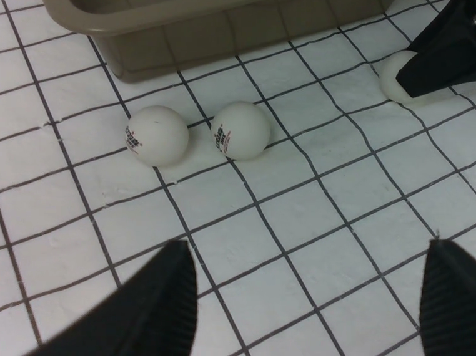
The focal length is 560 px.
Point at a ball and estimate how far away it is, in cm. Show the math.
Location: (155, 130)
Edges: (125, 136), (188, 136)
Apparent size = 188 − 125 = 63 px
Real size ≈ 3.9 cm
Distance from the camera = focal length × real size / apparent size = 560 × 3.9 / 63 = 34.7 cm
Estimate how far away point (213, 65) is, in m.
0.445
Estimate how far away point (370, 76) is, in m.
0.460
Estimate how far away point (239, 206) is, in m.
0.374
